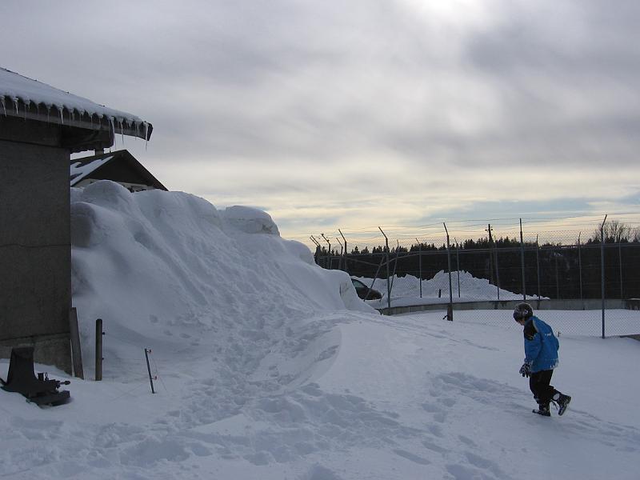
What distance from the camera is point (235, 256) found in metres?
12.6

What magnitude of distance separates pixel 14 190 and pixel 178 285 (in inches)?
137

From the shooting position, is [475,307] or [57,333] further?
[475,307]

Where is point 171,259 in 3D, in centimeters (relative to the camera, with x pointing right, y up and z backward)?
(-276, -36, -1112)

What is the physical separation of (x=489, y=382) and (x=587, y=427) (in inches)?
60.1

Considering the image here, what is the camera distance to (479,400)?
268 inches

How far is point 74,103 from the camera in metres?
7.73

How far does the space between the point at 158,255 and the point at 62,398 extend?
5.16 m

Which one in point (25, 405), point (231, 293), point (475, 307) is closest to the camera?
point (25, 405)

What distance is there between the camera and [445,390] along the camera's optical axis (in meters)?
7.03

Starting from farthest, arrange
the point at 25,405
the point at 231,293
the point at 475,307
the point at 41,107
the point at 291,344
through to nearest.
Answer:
the point at 475,307
the point at 231,293
the point at 291,344
the point at 41,107
the point at 25,405

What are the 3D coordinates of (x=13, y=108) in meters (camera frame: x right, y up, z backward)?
(-3.62, 1.55, -7.05)

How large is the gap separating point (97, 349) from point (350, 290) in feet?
24.6

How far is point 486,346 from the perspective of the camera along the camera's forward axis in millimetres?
10758

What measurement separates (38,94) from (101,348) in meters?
3.26

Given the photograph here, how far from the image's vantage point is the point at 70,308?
828cm

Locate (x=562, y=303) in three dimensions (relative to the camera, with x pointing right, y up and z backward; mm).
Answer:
(8235, -2164, -20359)

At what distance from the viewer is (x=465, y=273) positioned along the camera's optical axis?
25766 millimetres

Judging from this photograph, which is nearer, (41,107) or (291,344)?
(41,107)

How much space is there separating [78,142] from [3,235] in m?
1.66

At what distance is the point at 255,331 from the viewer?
9.93m

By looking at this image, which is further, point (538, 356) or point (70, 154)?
point (70, 154)

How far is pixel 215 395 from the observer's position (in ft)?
23.8
